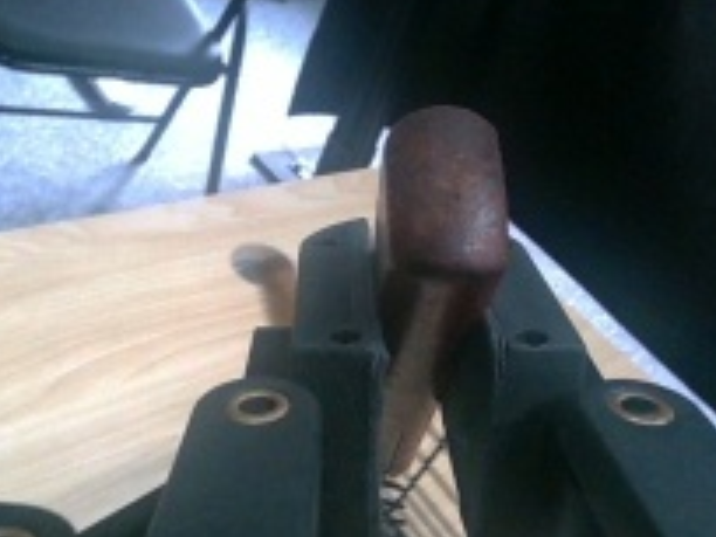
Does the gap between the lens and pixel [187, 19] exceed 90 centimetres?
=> yes
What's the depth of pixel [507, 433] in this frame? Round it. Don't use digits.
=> eight centimetres
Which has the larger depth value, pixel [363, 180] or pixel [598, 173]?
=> pixel [598, 173]
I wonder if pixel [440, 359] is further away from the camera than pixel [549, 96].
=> no
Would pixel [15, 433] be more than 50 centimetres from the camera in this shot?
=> no
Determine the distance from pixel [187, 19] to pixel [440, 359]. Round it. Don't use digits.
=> one hundred twenty-six centimetres
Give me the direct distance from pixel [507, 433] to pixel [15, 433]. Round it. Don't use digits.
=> thirty-seven centimetres
